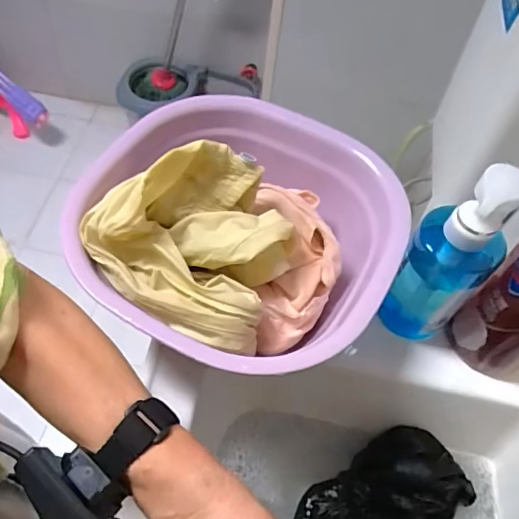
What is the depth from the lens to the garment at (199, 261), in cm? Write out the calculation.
Edges: (85, 214), (260, 320)
True span across the line of sight ≈ 16.8 cm
Span in pixels = √((260 - 85)² + (320 - 214)²) = 205 px
Focal length ≈ 480 px
Distance = focal length × true span / span in pixels = 480 × 16.8 / 205 = 39.3 cm
